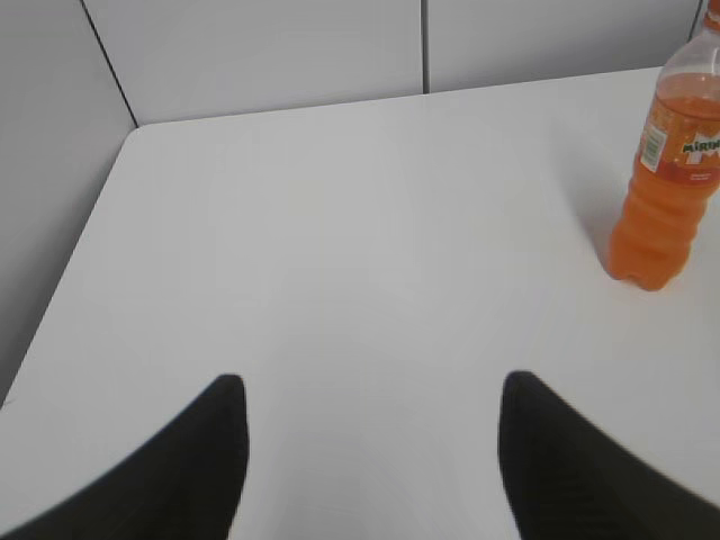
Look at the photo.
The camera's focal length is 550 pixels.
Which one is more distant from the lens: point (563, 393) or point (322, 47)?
point (322, 47)
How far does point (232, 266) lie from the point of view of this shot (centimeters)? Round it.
about 53 cm
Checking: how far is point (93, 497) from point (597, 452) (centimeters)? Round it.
about 7 cm
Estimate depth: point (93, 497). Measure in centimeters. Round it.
about 8 cm
